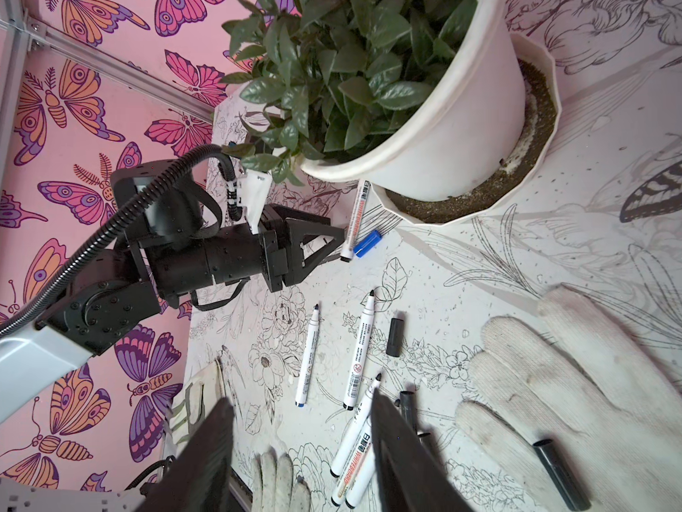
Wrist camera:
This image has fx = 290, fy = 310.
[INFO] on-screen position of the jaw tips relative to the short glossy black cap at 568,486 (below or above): above
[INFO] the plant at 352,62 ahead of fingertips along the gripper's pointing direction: 4 in
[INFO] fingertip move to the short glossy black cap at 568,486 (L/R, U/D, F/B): 7 in right, 5 in down and 1 in forward
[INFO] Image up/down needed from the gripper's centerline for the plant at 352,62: up
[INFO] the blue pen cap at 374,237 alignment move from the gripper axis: 3 in right and 2 in down
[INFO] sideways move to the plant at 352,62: 1 in right
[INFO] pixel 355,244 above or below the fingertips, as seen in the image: above
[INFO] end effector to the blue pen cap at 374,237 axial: 9 in
